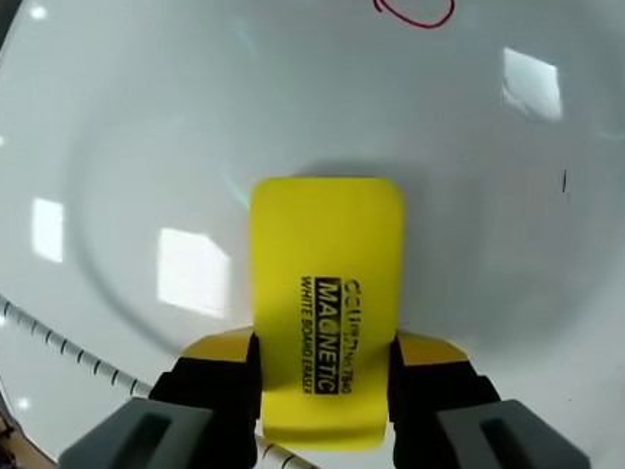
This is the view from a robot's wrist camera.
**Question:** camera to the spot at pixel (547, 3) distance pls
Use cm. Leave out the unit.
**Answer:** 9.7

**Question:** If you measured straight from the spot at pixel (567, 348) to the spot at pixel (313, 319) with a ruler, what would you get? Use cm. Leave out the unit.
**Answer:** 14.6

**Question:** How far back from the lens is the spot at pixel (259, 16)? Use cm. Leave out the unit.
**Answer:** 11.5

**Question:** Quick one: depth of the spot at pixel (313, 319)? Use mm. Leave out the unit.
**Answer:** 90

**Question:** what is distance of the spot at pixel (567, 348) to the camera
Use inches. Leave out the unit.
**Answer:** 4.5

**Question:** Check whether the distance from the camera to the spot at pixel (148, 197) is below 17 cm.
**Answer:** yes

